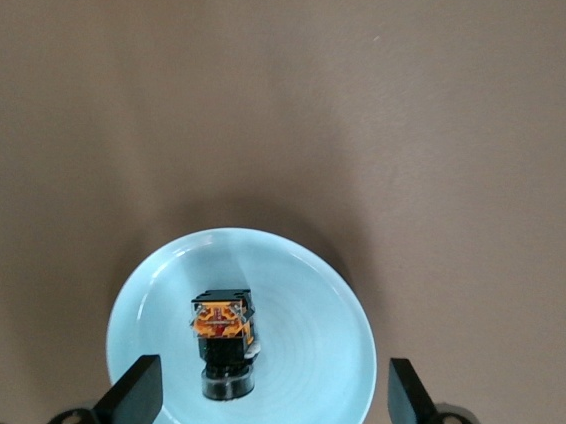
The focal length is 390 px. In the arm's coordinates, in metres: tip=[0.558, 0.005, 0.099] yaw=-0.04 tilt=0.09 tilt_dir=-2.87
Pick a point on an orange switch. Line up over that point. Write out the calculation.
Orange switch: pixel (223, 339)
Going straight down, the gripper lands at: (299, 294)
Offset right in the image ≈ -0.045 m
Offset up in the image ≈ -0.021 m
Image right, in the arm's axes = (cos(yaw), sin(yaw)) = (cos(-0.04), sin(-0.04)) = (0.999, -0.040)
Image up, in the arm's axes = (-sin(yaw), cos(yaw)) = (0.040, 0.999)
Move = offset right · image right + offset up · image up = -0.045 · (0.999, -0.040) + (-0.021) · (0.040, 0.999) = (-0.046, -0.019) m
Goal = tip + move = (0.558, 0.005) + (-0.046, -0.019) = (0.512, -0.014) m
Length of the move = √((-0.046)² + (-0.019)²) = 0.050 m
Lined up before moving (within 0.02 m)? 0.050 ≥ 0.02, so no
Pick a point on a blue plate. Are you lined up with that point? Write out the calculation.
Blue plate: pixel (312, 386)
Going straight down, the gripper lands at: (299, 294)
Offset right in the image ≈ 0.008 m
Offset up in the image ≈ -0.068 m
Image right, in the arm's axes = (cos(yaw), sin(yaw)) = (cos(-0.04), sin(-0.04)) = (0.999, -0.040)
Image up, in the arm's axes = (-sin(yaw), cos(yaw)) = (0.040, 0.999)
Move = offset right · image right + offset up · image up = 0.008 · (0.999, -0.040) + (-0.068) · (0.040, 0.999) = (0.005, -0.068) m
Goal = tip + move = (0.558, 0.005) + (0.005, -0.068) = (0.563, -0.063) m
Length of the move = √(0.005² + (-0.068)²) = 0.068 m
Lined up (within 0.02 m)? 0.068 ≥ 0.02, so no
